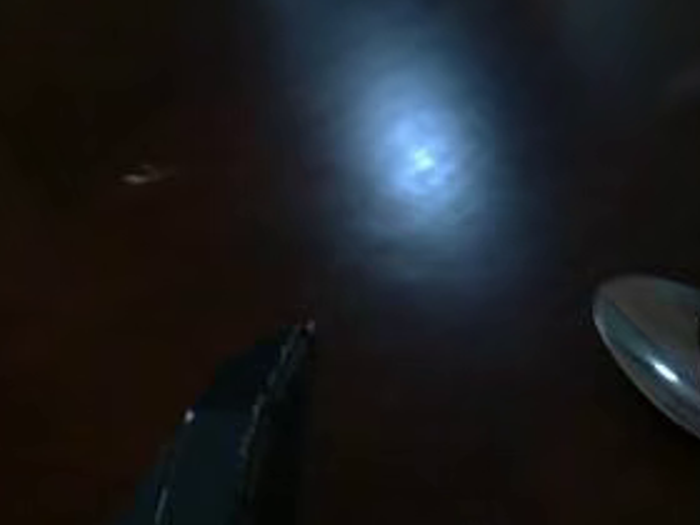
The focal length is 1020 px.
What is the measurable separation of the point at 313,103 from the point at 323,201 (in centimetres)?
6.7

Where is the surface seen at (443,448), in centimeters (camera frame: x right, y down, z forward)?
(2.4, 4.8, 26.8)

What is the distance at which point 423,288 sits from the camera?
1.034ft

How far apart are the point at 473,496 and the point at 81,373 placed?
0.474 feet

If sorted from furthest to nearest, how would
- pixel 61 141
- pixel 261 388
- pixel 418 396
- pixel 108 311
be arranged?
pixel 61 141 > pixel 108 311 > pixel 418 396 > pixel 261 388

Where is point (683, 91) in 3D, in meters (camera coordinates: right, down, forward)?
(0.115, -0.059, 0.348)

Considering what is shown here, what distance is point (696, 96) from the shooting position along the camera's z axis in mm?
344

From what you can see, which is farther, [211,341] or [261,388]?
[211,341]

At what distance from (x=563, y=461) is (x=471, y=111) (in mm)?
164

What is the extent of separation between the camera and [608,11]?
0.401 meters

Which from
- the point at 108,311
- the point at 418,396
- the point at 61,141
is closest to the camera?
the point at 418,396

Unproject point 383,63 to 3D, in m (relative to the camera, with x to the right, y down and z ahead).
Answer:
(0.014, -0.082, 0.425)

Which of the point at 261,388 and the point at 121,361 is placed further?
the point at 121,361

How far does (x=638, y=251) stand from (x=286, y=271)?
4.51 inches

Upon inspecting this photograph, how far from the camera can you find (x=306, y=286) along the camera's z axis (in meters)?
0.334

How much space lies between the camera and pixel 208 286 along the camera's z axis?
1.150ft

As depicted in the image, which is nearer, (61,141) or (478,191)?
(478,191)

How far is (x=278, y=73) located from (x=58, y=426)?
0.615 ft

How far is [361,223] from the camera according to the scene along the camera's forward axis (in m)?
0.349

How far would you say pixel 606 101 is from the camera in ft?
1.175

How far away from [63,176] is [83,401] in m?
0.139

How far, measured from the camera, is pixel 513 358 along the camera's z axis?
11.11 inches

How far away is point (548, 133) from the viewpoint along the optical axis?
0.355 meters
